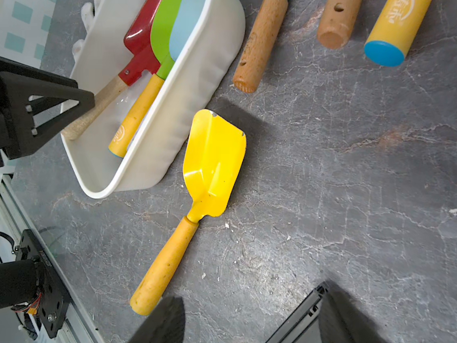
Question: If I put my fingers on the left side of the red shovel at pixel column 142, row 62, from the camera's view, are they between the red shovel at pixel column 142, row 62 and the yellow shovel at pixel column 218, row 140?
Answer: no

Question: To tow the red shovel at pixel column 142, row 62 closer to the centre of the photo, which side of it should the rope be tied to, left or right?
Answer: right

